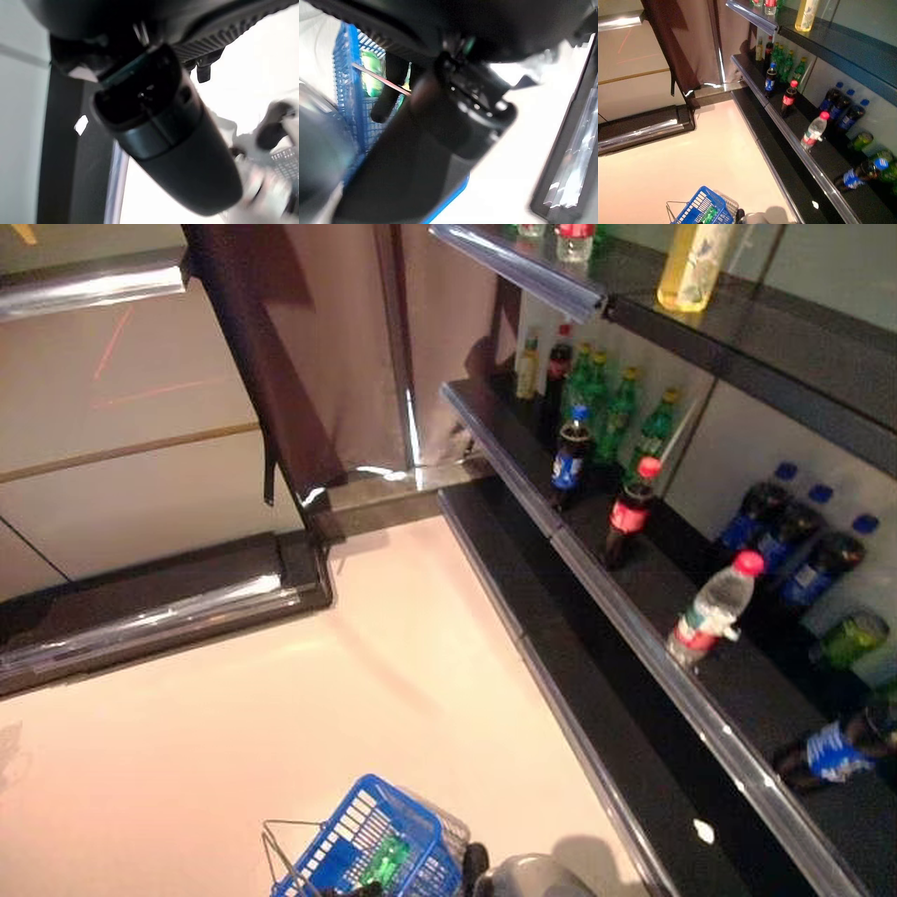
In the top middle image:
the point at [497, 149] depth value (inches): 29
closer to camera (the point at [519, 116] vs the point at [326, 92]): point at [326, 92]
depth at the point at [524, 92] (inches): 33
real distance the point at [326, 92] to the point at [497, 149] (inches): 30
